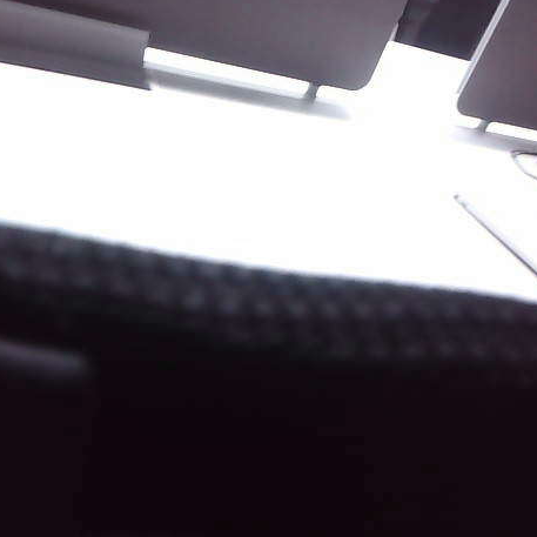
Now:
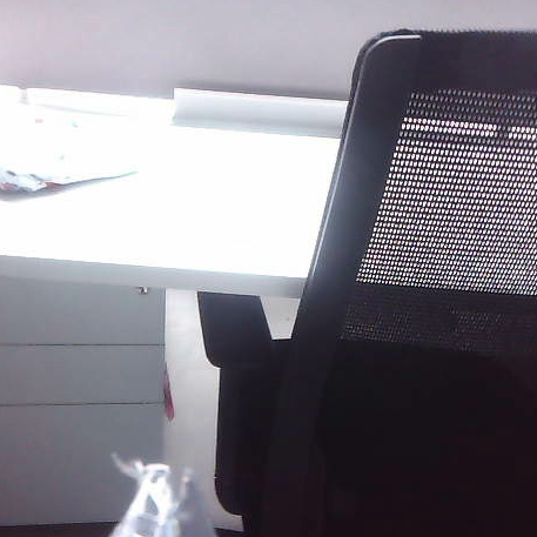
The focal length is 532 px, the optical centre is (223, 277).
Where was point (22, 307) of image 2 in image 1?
out of view
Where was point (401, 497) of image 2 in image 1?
out of view
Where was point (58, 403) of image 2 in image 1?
out of view
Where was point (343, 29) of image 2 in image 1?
out of view
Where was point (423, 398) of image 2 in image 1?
out of view
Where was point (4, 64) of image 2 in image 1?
out of view
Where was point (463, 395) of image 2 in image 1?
out of view
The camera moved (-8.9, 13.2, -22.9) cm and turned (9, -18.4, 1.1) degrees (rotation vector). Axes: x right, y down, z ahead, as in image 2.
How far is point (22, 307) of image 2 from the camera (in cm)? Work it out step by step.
In image 1: out of view, so can't triangulate
Depth ≈ 87.4 cm
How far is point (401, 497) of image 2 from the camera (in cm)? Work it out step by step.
In image 1: out of view, so can't triangulate
Depth ≈ 60.6 cm
